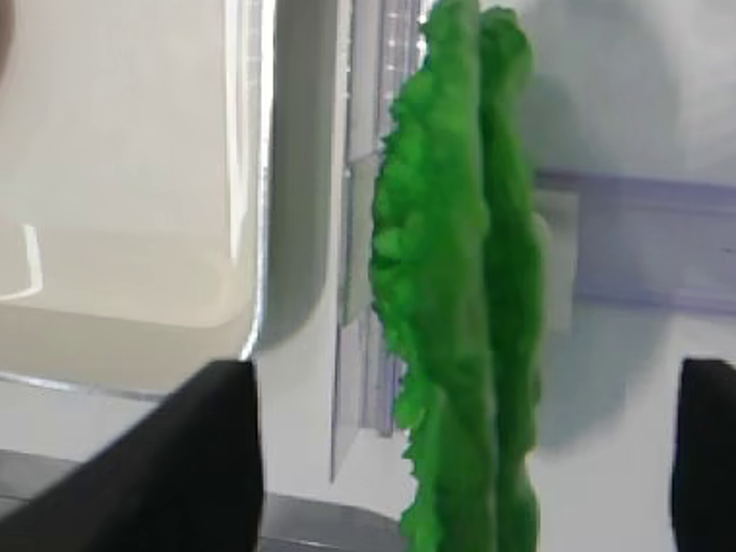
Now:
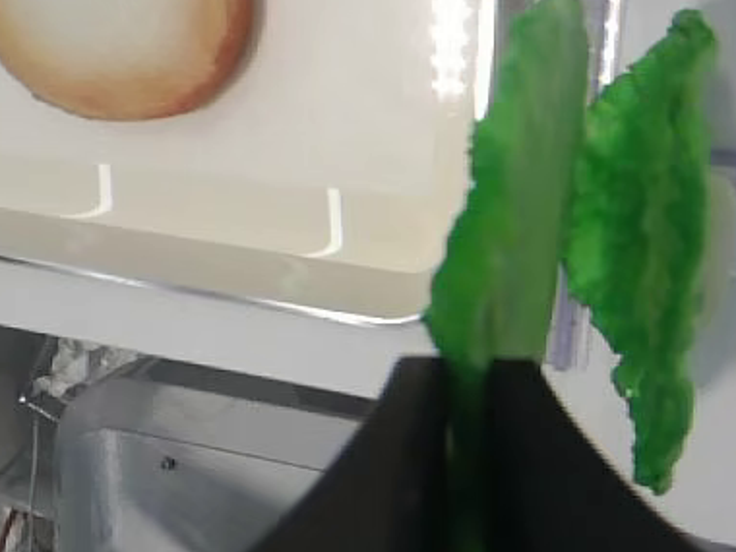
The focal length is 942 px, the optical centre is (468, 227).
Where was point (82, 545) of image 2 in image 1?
out of view
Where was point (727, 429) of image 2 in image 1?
[590, 499]
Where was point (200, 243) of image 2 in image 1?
out of view
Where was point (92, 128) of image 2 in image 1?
out of view
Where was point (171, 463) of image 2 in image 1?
hidden
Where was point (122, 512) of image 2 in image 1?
out of view
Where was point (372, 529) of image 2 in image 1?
on the gripper
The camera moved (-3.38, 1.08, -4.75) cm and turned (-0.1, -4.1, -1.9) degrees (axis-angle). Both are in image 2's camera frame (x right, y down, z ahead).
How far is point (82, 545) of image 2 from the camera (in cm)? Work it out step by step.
In image 1: out of view, so can't triangulate
Estimated depth ≈ 67.5 cm
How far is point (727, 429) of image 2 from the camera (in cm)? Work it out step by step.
In image 1: (590, 499)
Lens distortion: small
With the camera's turn undone = (590, 499) rotated by (0.1, 4.1, 1.9) degrees = (650, 505)
Parallax in x = 650 - 727 = -77 px
Pixels from centre = 650 - 468 = 182 px
Depth = (focal length * move right - pixels from centre * move ahead) / parallax = (942 * (-3.38) - 182 * (-4.75)) / (-77) = (-3183.96 - (-864.5)) / (-77) = -2319.46 / (-77) = 30.1 cm
